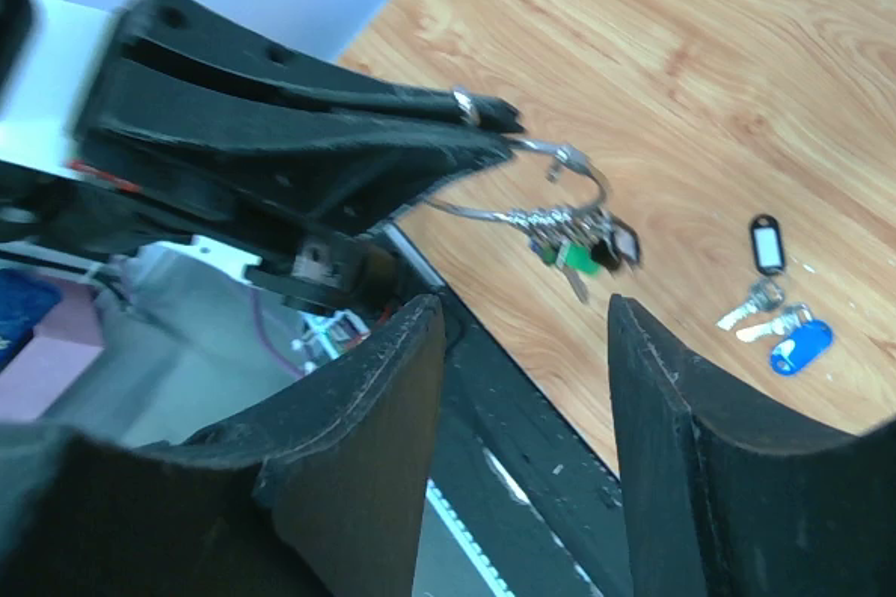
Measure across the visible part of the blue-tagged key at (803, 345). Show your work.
Real size ≈ 4.9 cm
Opposite edges: (774, 370), (827, 325)
Apparent size = √((827 − 774)² + (370 − 325)²) = 70 px
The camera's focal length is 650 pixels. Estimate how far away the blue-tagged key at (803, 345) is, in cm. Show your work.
Depth = focal length × real size / apparent size = 650 × 4.9 / 70 = 45.5 cm
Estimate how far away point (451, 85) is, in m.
0.653
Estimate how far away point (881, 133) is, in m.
0.481
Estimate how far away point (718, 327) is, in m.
0.489
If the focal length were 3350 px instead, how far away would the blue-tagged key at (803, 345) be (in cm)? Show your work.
Depth = focal length × real size / apparent size = 3350 × 4.9 / 70 = 234.5 cm
